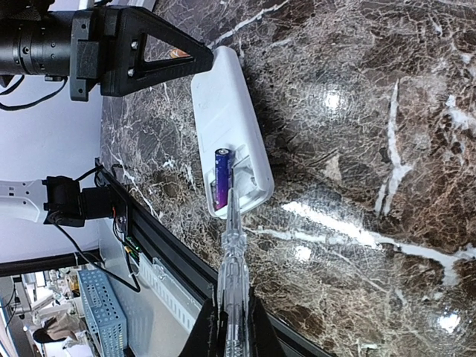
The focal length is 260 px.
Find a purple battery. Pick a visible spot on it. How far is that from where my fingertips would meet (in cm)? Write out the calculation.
Where the fingertips would meet: pixel (231, 308), depth ≈ 9.4 cm
Purple battery: pixel (224, 158), depth ≈ 15.7 cm
Ahead = object depth − fingertip depth = 15.7 − 9.4 = 6.3 cm
Right of the fingertips ≈ -0.5 cm
Down from the fingertips ≈ -6.5 cm
Total distance = √(ahead² + right² + down²) = √(6.3² + (-0.5)² + (-6.5)²) = 9.1 cm
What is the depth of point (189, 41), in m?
0.17
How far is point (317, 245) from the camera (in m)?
0.15
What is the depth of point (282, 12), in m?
0.16
